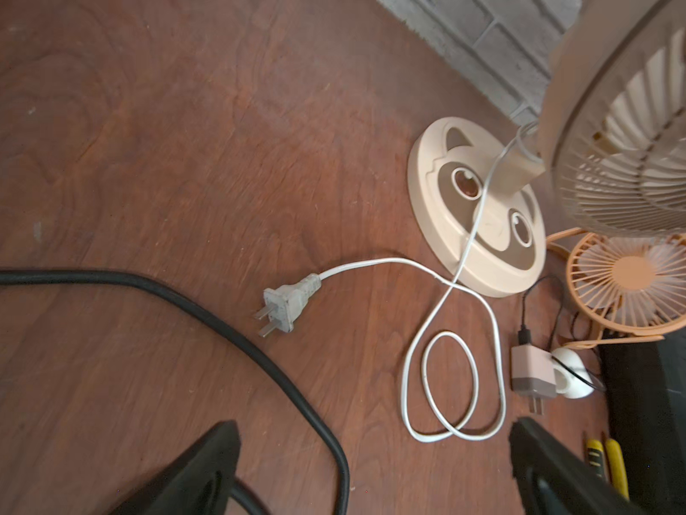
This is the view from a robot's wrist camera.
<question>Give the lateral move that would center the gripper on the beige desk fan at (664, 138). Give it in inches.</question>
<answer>Right 6.6 inches</answer>
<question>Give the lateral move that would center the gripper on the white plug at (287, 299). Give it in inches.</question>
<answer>Left 2.2 inches</answer>
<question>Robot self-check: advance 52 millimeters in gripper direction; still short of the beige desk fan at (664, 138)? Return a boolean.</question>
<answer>True</answer>
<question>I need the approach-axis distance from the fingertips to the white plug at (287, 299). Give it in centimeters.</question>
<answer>Roughly 8.9 centimeters</answer>
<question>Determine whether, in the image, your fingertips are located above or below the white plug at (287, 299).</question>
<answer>Below</answer>
